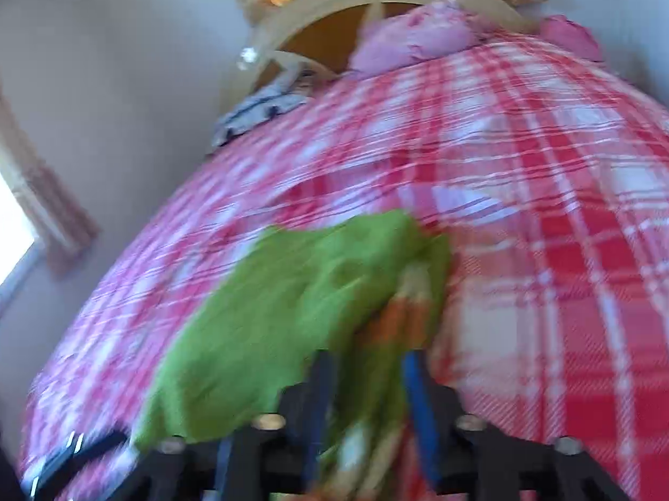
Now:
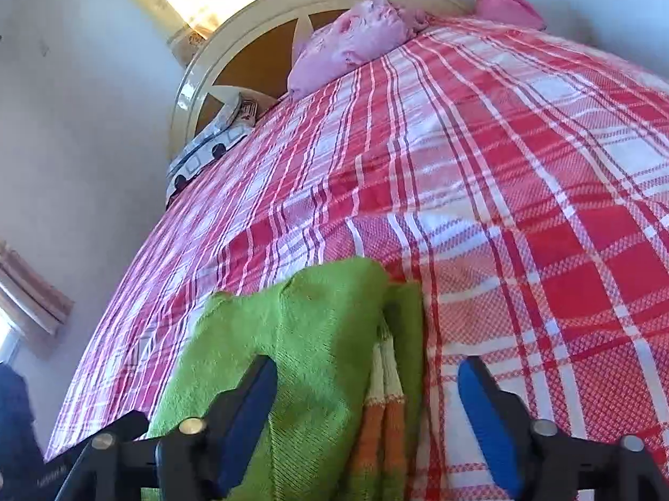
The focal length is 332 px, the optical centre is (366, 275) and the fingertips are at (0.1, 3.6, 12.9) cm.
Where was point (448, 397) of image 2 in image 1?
[460, 312]
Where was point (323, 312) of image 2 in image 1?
[366, 249]
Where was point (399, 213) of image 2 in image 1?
[443, 188]
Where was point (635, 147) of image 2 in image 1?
[636, 173]
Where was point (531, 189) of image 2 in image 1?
[547, 188]
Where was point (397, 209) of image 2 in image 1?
[441, 184]
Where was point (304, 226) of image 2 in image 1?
[358, 187]
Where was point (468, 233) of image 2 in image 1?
[495, 208]
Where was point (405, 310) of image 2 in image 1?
[434, 254]
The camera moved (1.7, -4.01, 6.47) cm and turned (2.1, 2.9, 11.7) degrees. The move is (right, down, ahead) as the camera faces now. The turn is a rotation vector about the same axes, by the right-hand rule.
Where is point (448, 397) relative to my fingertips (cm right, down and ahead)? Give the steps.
In image 1: (460, 312)
Lens distortion: too large to triangulate
Depth by eye ≈ 15.1 cm
Right of the camera ≈ 4.0 cm
Down from the camera ≈ 6.0 cm
Offset = (right, down, depth) - fingertips = (4.0, 6.0, 15.1) - (0.1, 3.6, 12.9) = (3.9, 2.4, 2.2) cm
Between the fingers? no
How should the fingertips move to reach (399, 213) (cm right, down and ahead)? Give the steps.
In image 1: (443, 188)
Lens distortion: too large to triangulate
Depth by eye ≈ 25.9 cm
Right of the camera = (x - centre x) × depth / focal length = (399 - 366) × 25.9 / 332 = 2.6 cm
Down from the camera = (y - centre y) × depth / focal length = (213 - 275) × 25.9 / 332 = -4.8 cm
Offset = (right, down, depth) - fingertips = (2.6, -4.8, 25.9) - (0.1, 3.6, 12.9) = (2.5, -8.4, 13.0) cm
Between the fingers? no
